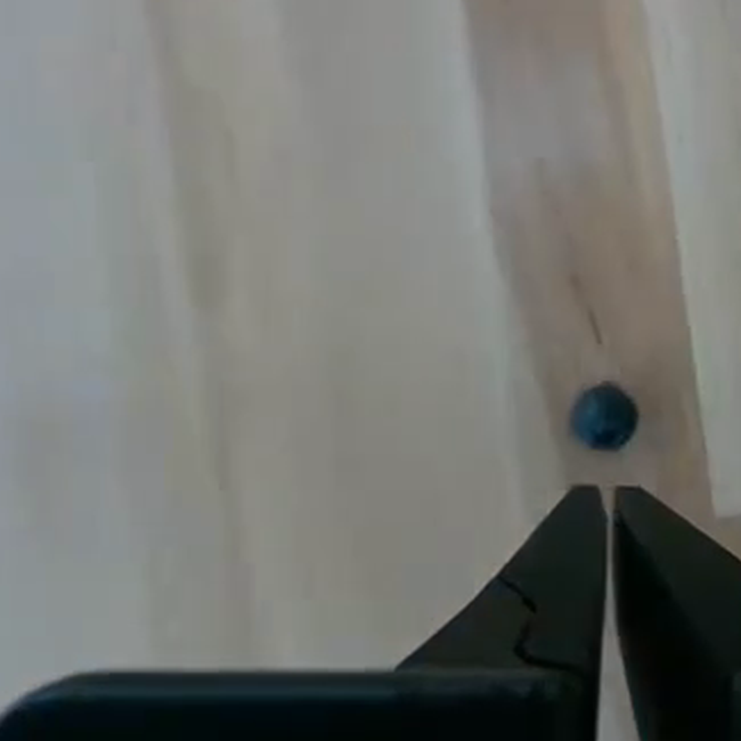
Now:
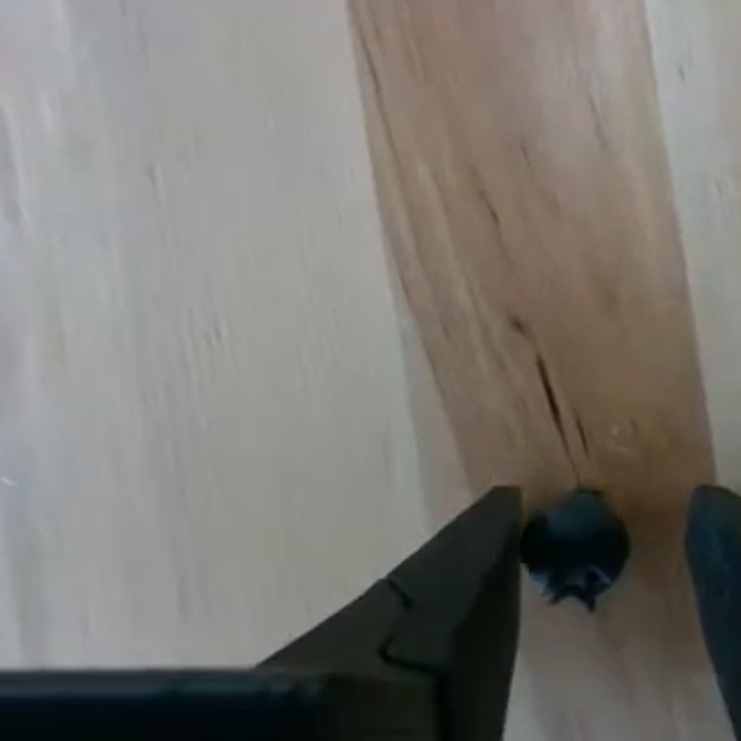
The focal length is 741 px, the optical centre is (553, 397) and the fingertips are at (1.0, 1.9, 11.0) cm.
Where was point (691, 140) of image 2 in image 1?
[684, 177]
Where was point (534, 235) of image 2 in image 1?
[587, 226]
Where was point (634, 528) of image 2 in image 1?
[641, 407]
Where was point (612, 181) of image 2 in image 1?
[634, 198]
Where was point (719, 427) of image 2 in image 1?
[698, 349]
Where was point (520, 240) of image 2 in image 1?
[578, 230]
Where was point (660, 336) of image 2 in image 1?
[662, 292]
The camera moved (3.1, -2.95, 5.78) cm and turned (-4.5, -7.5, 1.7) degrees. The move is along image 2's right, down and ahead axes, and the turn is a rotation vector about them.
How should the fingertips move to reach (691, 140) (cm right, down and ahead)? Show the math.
Match in image 1: (684, 177)
Lens distortion: small
Without the rotation = (684, 177) rotated by (4.5, 7.5, -1.7) degrees = (784, 98)
Parallax in x = 784 - 691 = 93 px
Pixels from centre = 784 - 553 = 231 px
Depth = (focal length × move right - pixels from centre × move ahead) / parallax = (741 × 3.1 - 231 × 5.78) / 93 = (2297.1 - 1335.18) / 93 = 961.92 / 93 = 10.3 cm
Right of the camera = (x - centre x) × depth / focal length = (691 - 553) × 10.3 / 741 = 1.9 cm
Down from the camera = (y - centre y) × depth / focal length = (140 - 397) × 10.3 / 741 = -3.6 cm
Offset = (right, down, depth) - fingertips = (1.9, -3.6, 10.3) - (1.0, 1.9, 11.0) = (0.9, -5.5, -0.7) cm
Between the fingers? no
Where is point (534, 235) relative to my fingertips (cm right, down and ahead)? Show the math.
Match in image 1: (587, 226)
Lens distortion: small
Without the rotation = (587, 226) rotated by (4.5, 7.5, -1.7) degrees = (681, 158)
Parallax in x = 681 - 534 = 147 px
Pixels from centre = 681 - 553 = 128 px
Depth = (focal length × move right - pixels from centre × move ahead) / parallax = (741 × 3.1 - 128 × 5.78) / 147 = (2297.1 - 739.84) / 147 = 1557.26 / 147 = 10.6 cm
Right of the camera = (x - centre x) × depth / focal length = (534 - 553) × 10.6 / 741 = -0.3 cm
Down from the camera = (y - centre y) × depth / focal length = (235 - 397) × 10.6 / 741 = -2.3 cm
Offset = (right, down, depth) - fingertips = (-0.3, -2.3, 10.6) - (1.0, 1.9, 11.0) = (-1.3, -4.2, -0.4) cm
Between the fingers? no
